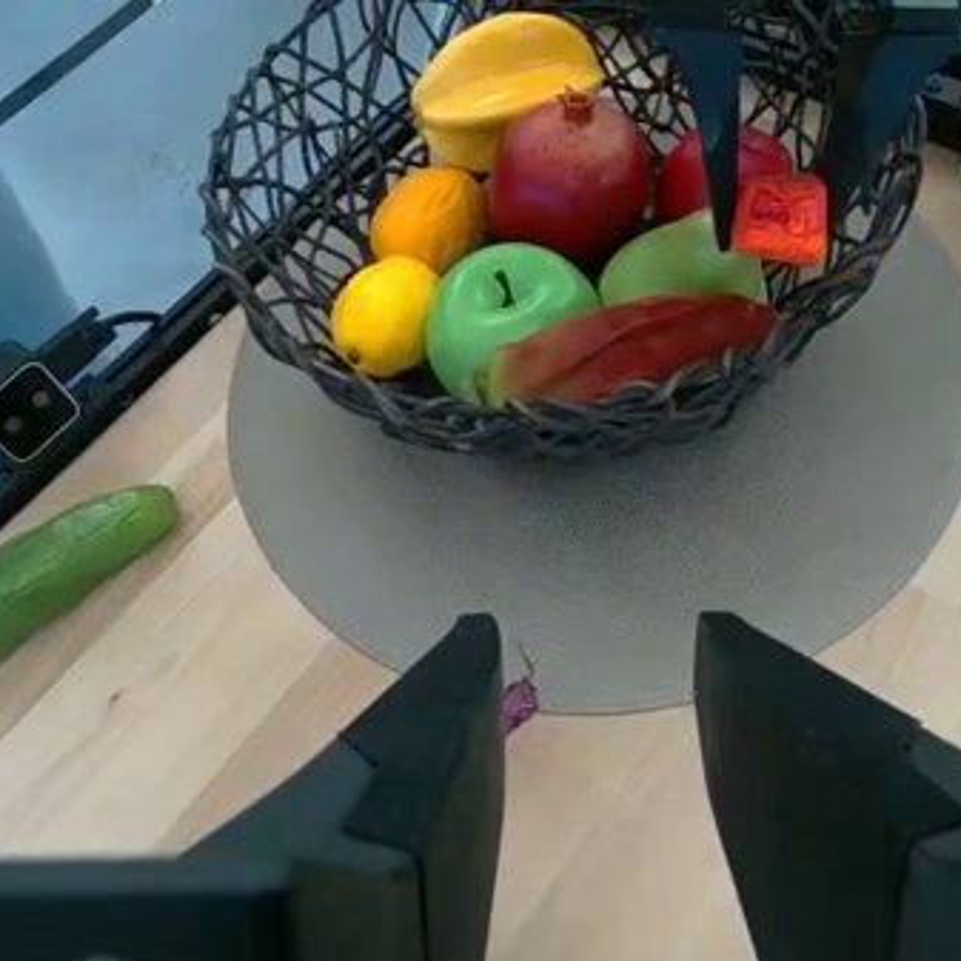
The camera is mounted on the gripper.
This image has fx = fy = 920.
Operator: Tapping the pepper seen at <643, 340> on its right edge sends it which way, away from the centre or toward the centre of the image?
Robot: toward the centre
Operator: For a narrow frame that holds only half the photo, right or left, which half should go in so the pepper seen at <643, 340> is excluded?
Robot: left
